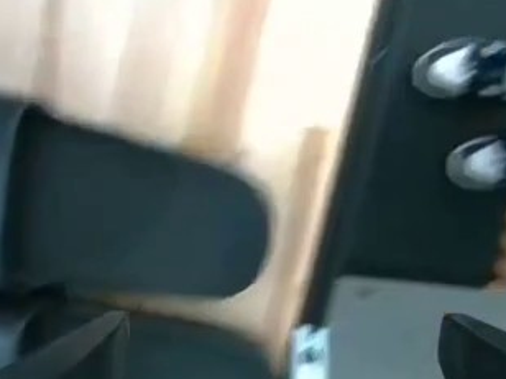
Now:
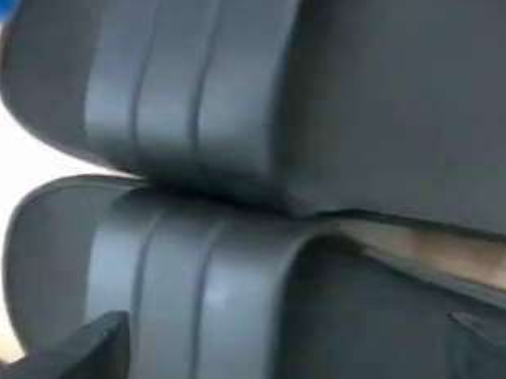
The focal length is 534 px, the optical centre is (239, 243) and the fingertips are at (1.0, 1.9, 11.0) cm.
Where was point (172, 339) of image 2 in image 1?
out of view
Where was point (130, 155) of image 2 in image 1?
out of view
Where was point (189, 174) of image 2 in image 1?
out of view
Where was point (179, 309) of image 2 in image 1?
out of view
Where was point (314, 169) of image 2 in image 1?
[30, 262]
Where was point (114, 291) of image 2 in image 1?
out of view
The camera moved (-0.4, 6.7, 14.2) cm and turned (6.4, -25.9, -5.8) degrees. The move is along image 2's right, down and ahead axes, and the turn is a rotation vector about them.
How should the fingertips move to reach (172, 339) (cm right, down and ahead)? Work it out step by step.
Same point in image 1: out of view, so can't triangulate
Depth by eye ~ 17.0 cm
Right of the camera = (x - centre x) * depth / focal length = (172 - 239) * 17.0 / 534 = -2.1 cm
Down from the camera = (y - centre y) * depth / focal length = (339 - 243) * 17.0 / 534 = 3.1 cm
From the fingertips = (right, down, depth) - fingertips = (-2.1, 3.1, 17.0) - (1.0, 1.9, 11.0) = (-3.1, 1.2, 6.0) cm
Between the fingers? no
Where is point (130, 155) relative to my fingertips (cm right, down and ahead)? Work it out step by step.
Same point in image 1: out of view, so can't triangulate
Depth by eye ~ 18.4 cm
Right of the camera = (x - centre x) * depth / focal length = (130 - 239) * 18.4 / 534 = -3.8 cm
Down from the camera = (y - centre y) * depth / focal length = (155 - 243) * 18.4 / 534 = -3.0 cm
From the fingertips = (right, down, depth) - fingertips = (-3.8, -3.0, 18.4) - (1.0, 1.9, 11.0) = (-4.8, -4.9, 7.4) cm
Between the fingers? no
